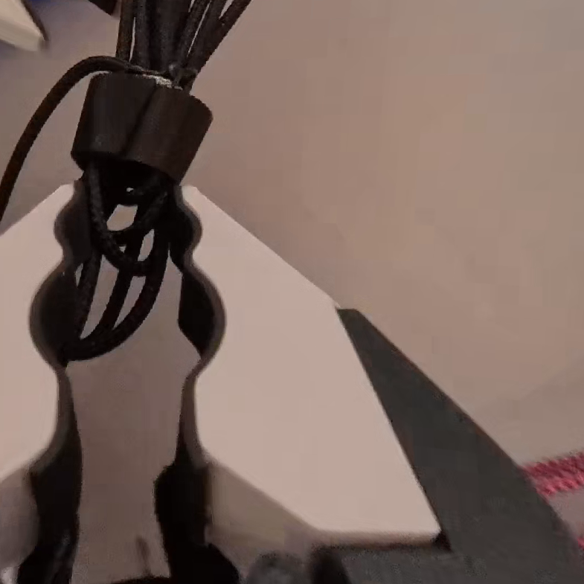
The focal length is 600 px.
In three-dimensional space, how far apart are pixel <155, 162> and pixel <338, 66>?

Measured point to point, pixel <155, 162> and pixel <338, 66> are 0.186 meters apart.

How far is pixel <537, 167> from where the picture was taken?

Pixel <537, 167> appears at a camera distance of 0.257 meters.

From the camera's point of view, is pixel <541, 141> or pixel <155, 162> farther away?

Between pixel <155, 162> and pixel <541, 141>, the more distant from the lens is pixel <541, 141>.

